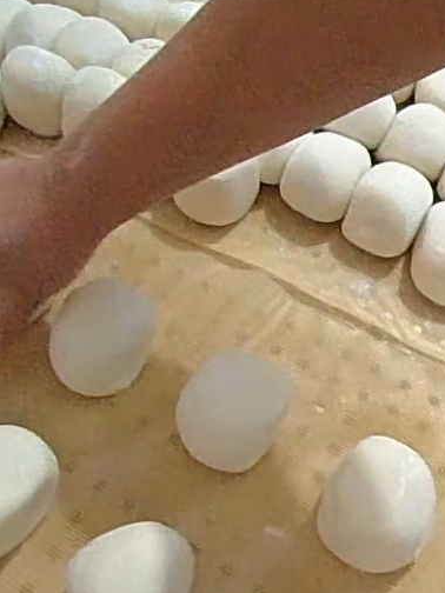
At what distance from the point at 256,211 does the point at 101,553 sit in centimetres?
26.4

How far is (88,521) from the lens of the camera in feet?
1.232

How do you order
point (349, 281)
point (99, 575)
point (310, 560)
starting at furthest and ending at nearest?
point (349, 281) > point (310, 560) > point (99, 575)

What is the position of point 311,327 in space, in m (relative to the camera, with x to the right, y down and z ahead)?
(0.058, 0.020, 0.450)

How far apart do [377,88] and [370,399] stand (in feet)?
0.687

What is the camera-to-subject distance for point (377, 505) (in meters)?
0.332

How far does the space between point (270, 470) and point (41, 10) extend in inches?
15.66

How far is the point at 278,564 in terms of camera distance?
36.7cm

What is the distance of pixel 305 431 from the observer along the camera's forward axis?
0.407 metres

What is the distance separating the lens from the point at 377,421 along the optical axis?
1.362 feet

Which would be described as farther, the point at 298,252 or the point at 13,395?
the point at 298,252

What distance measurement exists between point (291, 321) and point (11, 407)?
178mm

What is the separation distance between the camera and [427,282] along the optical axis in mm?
464

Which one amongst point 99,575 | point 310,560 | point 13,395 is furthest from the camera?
point 13,395

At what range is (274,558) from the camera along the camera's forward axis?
369mm

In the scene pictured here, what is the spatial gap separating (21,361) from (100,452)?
7.5 cm

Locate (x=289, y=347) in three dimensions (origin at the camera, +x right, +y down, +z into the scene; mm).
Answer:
(43, 32, 442)

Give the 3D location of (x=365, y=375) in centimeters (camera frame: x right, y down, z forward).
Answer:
(9.0, 4.9, 43.1)

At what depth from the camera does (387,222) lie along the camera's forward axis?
0.458 metres

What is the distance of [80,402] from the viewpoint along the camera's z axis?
411 mm

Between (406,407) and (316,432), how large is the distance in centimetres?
6.0

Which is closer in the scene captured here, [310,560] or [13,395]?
[310,560]

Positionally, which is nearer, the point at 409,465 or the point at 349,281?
the point at 409,465
